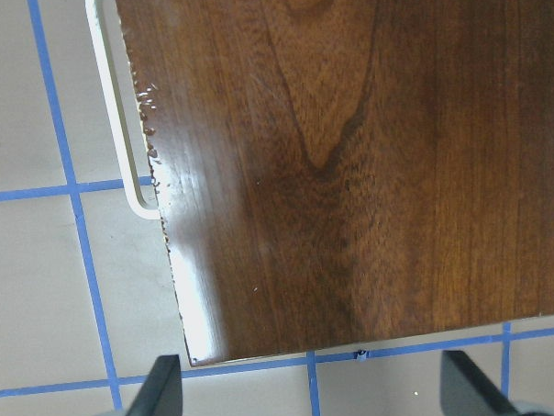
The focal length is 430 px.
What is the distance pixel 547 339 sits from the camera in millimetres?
525

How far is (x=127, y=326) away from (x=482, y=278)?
394 millimetres

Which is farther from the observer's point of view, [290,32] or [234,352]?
[234,352]

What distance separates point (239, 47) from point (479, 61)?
0.14 metres

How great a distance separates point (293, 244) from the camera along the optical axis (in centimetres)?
26.4

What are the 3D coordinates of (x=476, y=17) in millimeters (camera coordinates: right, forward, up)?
(113, 240, 107)

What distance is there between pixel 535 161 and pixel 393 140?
0.292ft

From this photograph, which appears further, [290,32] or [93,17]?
[93,17]

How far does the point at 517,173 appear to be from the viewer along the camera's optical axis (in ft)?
0.85

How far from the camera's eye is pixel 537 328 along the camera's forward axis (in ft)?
1.72

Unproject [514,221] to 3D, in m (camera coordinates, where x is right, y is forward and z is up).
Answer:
(0.148, 0.266, -0.009)

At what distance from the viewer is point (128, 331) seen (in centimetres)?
50.2

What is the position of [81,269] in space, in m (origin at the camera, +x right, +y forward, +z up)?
(-0.223, 0.484, -0.070)

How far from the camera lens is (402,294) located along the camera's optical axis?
274mm

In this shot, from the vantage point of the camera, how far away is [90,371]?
51.1 cm

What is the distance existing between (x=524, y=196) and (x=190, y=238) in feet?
0.68

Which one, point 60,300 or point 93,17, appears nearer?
point 93,17

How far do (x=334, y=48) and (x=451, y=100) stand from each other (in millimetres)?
75

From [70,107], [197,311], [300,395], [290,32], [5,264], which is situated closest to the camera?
[290,32]

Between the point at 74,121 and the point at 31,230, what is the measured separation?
0.13 meters

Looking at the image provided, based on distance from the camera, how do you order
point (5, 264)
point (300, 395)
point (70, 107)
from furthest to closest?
1. point (300, 395)
2. point (5, 264)
3. point (70, 107)

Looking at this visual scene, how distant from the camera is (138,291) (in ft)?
1.61

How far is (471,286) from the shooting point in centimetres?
27.5
